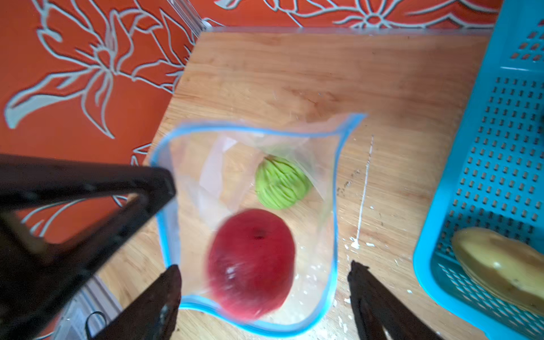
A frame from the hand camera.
How far apart are the jaw tips and the yellow-green fruit @ (282, 183)?
20.5 centimetres.
is the teal basket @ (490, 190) left of the jaws
True or false?
False.
Estimate how much forward motion is left before the fingertips draw even with the teal basket.
14.8 centimetres forward.
